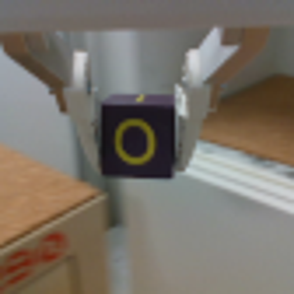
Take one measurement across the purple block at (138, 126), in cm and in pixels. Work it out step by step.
Actual size ≈ 4.5 cm
Endpoints: (138, 96), (138, 176)
Size in pixels = 176 - 96 = 80 px
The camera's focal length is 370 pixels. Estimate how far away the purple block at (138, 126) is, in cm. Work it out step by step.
Depth = focal length * actual size / size in pixels = 370 * 4.5 / 80 = 20.8 cm
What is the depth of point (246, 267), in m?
0.361
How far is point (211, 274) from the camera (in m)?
0.390
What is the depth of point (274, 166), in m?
0.361
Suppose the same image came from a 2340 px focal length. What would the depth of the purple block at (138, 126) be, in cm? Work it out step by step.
Depth = focal length * actual size / size in pixels = 2340 * 4.5 / 80 = 131.6 cm
